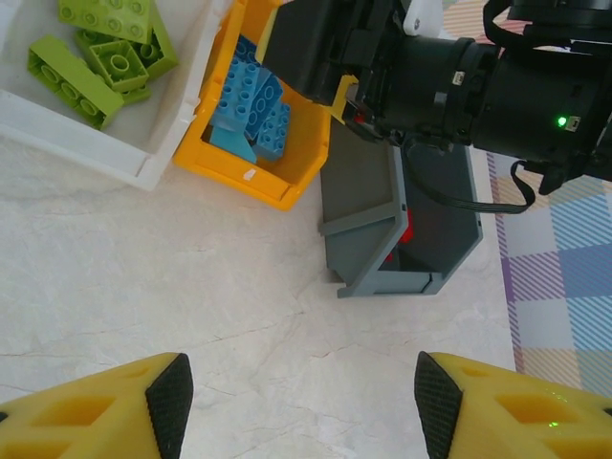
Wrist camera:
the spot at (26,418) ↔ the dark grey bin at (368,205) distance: 13.4 in
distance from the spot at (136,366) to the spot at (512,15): 8.6 in
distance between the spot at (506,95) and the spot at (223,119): 8.8 in
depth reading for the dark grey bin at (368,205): 14.8 in
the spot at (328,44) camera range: 8.5 in
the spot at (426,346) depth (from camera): 20.1 in
